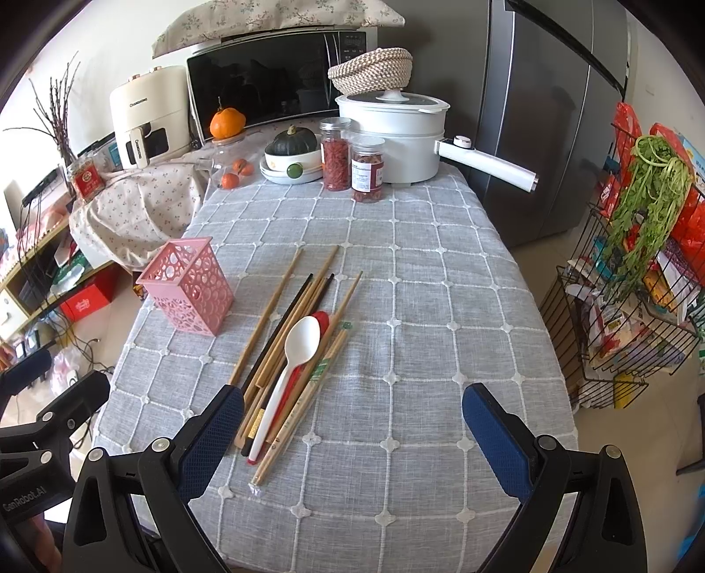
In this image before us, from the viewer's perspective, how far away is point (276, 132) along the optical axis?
578mm

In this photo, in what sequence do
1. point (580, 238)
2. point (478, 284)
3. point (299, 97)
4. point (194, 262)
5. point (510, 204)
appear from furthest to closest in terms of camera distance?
point (580, 238), point (510, 204), point (299, 97), point (478, 284), point (194, 262)

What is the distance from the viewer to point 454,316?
1.028ft

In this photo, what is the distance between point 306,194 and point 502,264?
14.98 inches

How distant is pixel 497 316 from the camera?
309 millimetres

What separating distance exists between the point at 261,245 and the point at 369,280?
18.7 centimetres

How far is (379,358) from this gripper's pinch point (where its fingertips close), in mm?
157

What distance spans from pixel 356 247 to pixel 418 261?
0.093m

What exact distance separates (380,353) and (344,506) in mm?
160

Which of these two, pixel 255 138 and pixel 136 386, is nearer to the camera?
pixel 136 386

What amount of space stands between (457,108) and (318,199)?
44.5cm

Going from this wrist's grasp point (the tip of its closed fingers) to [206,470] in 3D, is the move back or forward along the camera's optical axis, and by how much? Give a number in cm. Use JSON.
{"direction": "back", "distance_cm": 6.2}

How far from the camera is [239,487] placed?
194 mm

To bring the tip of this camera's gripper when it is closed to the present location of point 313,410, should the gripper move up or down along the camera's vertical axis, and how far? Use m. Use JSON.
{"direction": "down", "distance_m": 0.060}

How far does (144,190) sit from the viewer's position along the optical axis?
502mm

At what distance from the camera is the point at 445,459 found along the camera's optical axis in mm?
208

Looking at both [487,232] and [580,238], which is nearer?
[487,232]

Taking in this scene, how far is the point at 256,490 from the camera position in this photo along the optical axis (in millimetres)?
193

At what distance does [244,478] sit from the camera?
20.1 cm

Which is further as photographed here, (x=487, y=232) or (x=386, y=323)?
(x=487, y=232)

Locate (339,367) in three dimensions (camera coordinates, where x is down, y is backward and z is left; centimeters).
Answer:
(6.0, -27.8, 1.5)

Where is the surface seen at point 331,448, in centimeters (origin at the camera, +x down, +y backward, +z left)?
(12.5, -22.2, 2.1)

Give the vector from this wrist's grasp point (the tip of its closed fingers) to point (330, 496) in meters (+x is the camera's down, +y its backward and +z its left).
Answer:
(0.123, -0.063, 0.021)

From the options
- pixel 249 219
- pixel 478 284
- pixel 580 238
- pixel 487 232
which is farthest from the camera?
pixel 580 238

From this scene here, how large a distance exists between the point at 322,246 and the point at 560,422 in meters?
0.394

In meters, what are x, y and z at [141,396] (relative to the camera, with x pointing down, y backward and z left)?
(0.106, -0.243, 0.260)

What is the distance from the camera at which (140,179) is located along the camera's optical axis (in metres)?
0.489
